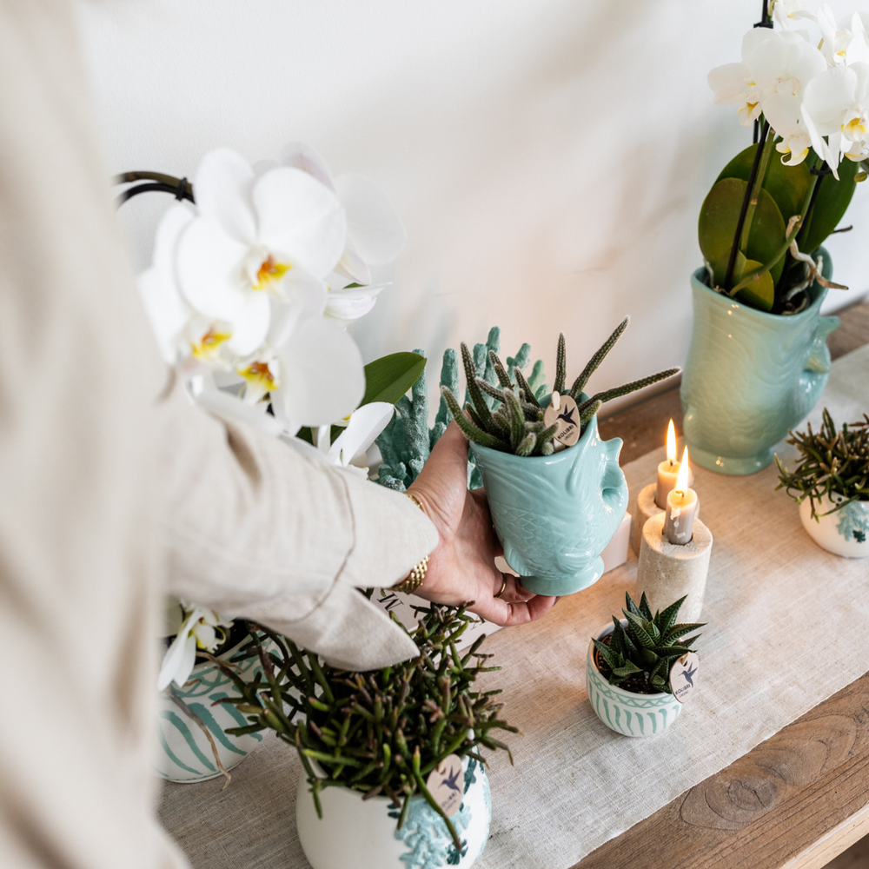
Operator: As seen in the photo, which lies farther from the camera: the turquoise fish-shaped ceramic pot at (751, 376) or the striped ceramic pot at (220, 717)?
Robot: The turquoise fish-shaped ceramic pot, by depth.
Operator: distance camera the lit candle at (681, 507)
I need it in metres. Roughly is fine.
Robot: Roughly 0.93 metres.
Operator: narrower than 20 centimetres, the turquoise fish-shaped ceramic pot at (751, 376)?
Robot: Yes
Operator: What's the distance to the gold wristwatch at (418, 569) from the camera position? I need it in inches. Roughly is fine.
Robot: It's about 31 inches away.
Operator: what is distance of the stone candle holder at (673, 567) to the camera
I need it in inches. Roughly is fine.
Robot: It's 37 inches away.
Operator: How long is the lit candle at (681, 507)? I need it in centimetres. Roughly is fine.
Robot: 7 centimetres.
